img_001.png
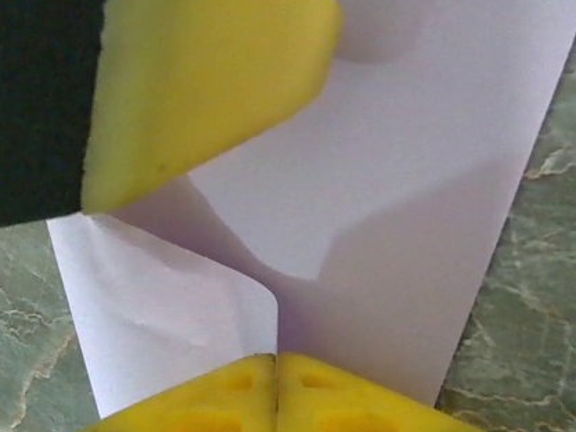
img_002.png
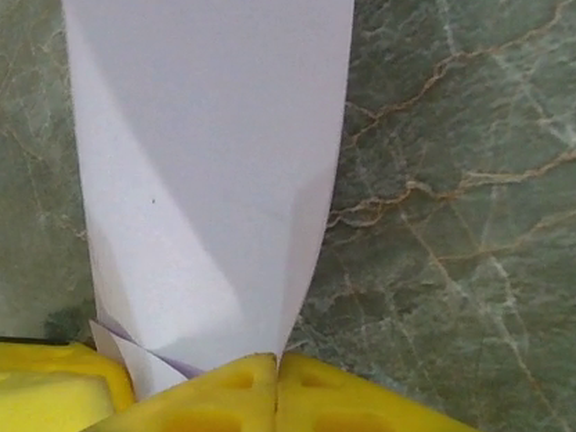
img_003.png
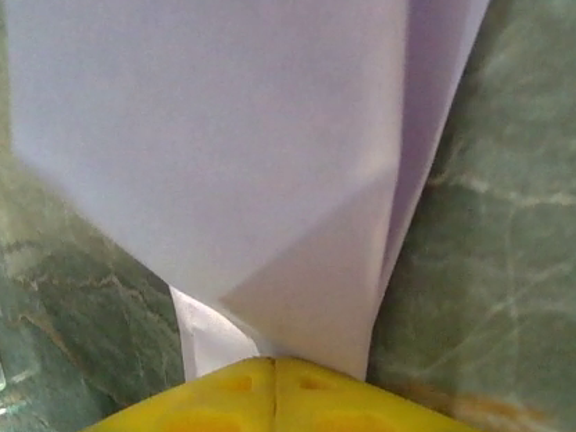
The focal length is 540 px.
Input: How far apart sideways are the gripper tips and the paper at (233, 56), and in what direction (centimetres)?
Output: 0.8 cm left
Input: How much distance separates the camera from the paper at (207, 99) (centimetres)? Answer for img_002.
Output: 12.2 cm
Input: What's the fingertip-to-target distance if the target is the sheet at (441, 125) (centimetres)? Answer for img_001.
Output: 5.1 cm
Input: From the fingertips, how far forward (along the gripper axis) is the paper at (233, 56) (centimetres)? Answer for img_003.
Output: 1.5 cm
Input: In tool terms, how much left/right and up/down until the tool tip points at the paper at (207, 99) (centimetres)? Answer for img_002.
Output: 1.7 cm left and 3.5 cm up
